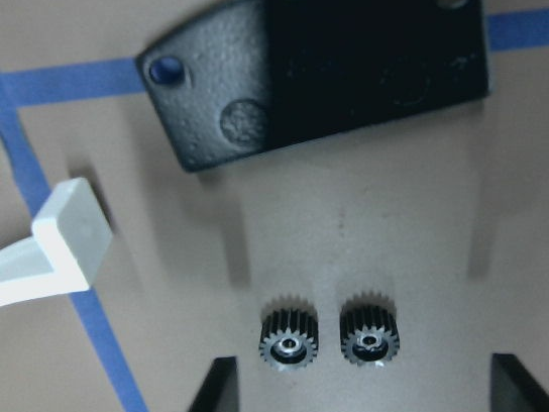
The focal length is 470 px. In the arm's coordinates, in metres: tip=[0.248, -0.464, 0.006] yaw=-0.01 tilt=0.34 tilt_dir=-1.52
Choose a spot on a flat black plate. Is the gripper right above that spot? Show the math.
Flat black plate: pixel (323, 60)
Going straight down, the gripper lands at: (359, 346)
Gap right in the image ≈ -0.010 m
Gap up in the image ≈ 0.103 m
Image right, in the arm's axes = (cos(yaw), sin(yaw)) = (cos(-0.01), sin(-0.01)) = (1.000, -0.010)
Image up, in the arm's axes = (-sin(yaw), cos(yaw)) = (0.010, 1.000)
Move = gap right × image right + gap up × image up = -0.010 × (1.000, -0.010) + 0.103 × (0.010, 1.000) = (-0.009, 0.103) m
Target = tip + move = (0.248, -0.464) + (-0.009, 0.103) = (0.239, -0.361) m
Distance to move = √((-0.009)² + 0.103²) = 0.103 m
Lined up (within 0.02 m)? 0.103 ≥ 0.02, so no
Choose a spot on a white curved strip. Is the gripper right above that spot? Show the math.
White curved strip: pixel (61, 251)
Going straight down, the gripper lands at: (359, 346)
Gap right in the image ≈ -0.084 m
Gap up in the image ≈ 0.056 m
Image right, in the arm's axes = (cos(yaw), sin(yaw)) = (cos(-0.01), sin(-0.01)) = (1.000, -0.010)
Image up, in the arm's axes = (-sin(yaw), cos(yaw)) = (0.010, 1.000)
Move = gap right × image right + gap up × image up = -0.084 × (1.000, -0.010) + 0.056 × (0.010, 1.000) = (-0.083, 0.057) m
Target = tip + move = (0.248, -0.464) + (-0.083, 0.057) = (0.165, -0.407) m
Distance to move = √((-0.083)² + 0.057²) = 0.101 m
Lined up (within 0.02 m)? 0.101 ≥ 0.02, so no
